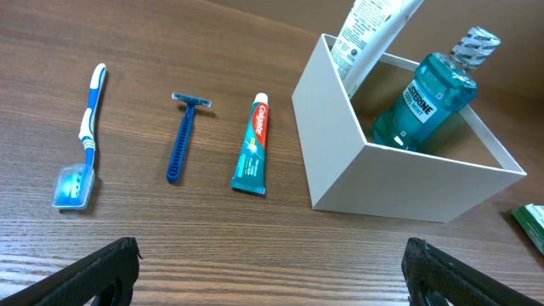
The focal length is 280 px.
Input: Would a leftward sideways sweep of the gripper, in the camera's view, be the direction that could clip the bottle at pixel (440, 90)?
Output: no
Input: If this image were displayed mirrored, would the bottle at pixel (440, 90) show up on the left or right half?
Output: left
